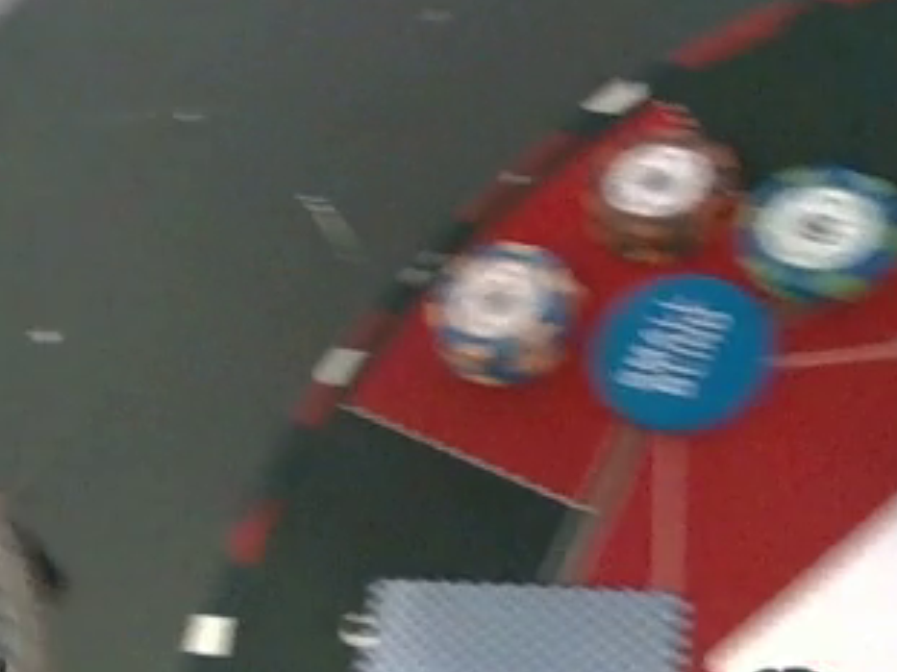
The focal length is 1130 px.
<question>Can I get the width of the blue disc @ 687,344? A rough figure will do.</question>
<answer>0.05 metres</answer>
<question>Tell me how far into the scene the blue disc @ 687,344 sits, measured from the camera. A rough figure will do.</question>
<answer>0.31 metres</answer>
